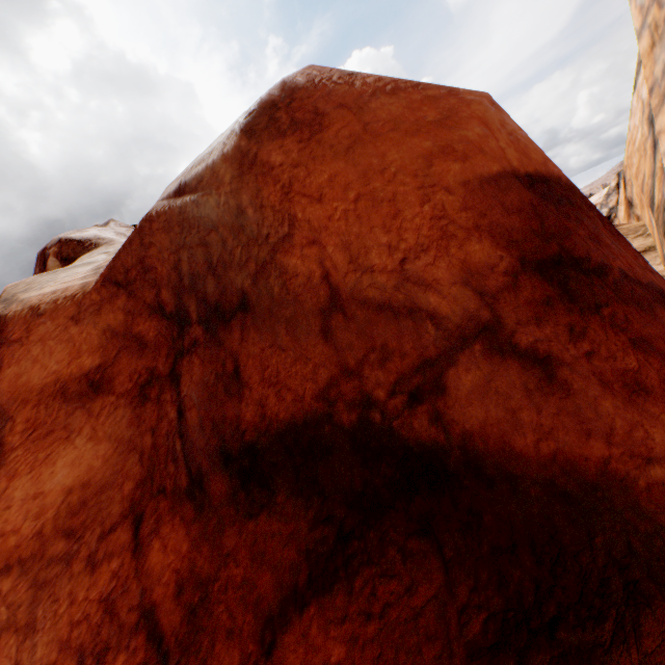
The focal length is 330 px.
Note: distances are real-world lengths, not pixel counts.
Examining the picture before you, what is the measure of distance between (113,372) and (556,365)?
364 centimetres

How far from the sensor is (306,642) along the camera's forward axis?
1.64m

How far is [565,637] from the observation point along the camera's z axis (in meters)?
1.22

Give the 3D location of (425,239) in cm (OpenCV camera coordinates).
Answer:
(46, -46, 164)

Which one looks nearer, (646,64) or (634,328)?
(634,328)

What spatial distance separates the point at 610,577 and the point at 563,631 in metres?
0.27

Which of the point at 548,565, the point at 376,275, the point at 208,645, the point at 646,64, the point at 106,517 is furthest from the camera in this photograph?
the point at 646,64

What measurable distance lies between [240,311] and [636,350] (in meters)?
2.05

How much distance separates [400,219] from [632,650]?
186 centimetres

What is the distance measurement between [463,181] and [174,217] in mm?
2227

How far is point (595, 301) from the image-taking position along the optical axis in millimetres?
1358

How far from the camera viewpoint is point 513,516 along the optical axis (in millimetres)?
1356

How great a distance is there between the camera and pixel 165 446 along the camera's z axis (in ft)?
8.71

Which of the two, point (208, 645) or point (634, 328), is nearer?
point (634, 328)

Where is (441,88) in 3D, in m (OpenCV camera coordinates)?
(0.66, -1.47, 2.01)

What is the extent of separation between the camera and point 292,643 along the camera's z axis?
167 cm

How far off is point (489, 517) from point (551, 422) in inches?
18.8

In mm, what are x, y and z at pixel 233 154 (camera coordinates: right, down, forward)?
(-653, -1172, 2188)

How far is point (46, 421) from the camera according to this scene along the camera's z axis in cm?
334

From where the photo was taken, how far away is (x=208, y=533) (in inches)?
85.2

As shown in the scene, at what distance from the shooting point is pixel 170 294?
9.52 ft

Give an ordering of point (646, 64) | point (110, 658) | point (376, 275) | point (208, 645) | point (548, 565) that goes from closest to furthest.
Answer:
point (548, 565), point (376, 275), point (208, 645), point (110, 658), point (646, 64)
